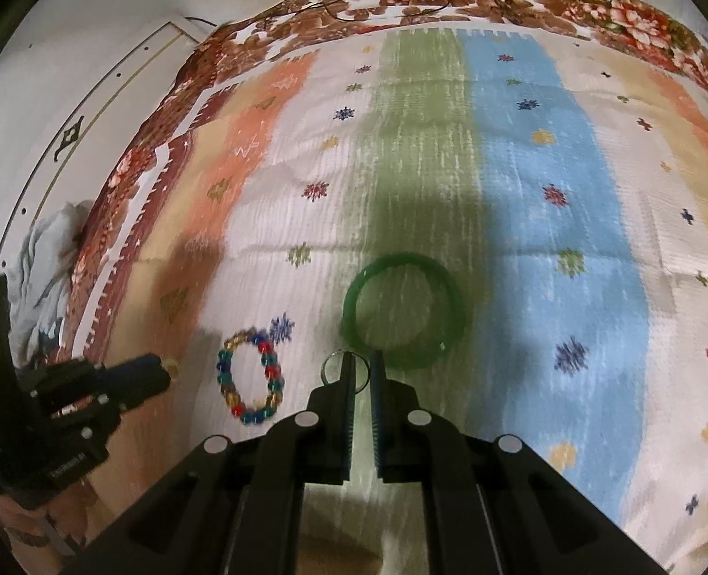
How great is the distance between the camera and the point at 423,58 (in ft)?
0.914

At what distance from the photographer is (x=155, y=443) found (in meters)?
0.192

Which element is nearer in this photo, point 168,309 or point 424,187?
point 424,187

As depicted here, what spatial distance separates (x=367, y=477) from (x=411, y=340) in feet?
0.287

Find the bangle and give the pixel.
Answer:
(405, 317)

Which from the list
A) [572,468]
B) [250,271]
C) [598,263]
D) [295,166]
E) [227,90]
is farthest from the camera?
[227,90]

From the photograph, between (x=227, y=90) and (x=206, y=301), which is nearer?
(x=206, y=301)

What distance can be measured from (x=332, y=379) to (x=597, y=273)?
185 mm

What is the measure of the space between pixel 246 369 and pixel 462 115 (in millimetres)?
283

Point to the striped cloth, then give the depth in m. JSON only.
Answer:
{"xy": [554, 222], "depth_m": 0.161}

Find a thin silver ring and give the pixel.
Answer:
(333, 365)

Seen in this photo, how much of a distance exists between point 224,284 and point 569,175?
0.298m

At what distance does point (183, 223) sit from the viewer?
0.297m

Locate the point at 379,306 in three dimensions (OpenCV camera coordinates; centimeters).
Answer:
(1.6, 1.2, 18.3)

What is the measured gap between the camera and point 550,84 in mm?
205

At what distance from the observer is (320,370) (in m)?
0.179

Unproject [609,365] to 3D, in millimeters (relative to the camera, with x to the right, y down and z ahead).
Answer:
(150, 45, 118)

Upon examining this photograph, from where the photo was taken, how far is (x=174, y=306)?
24.7cm

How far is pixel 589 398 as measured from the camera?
11.7 centimetres

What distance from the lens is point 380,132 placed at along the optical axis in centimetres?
24.2
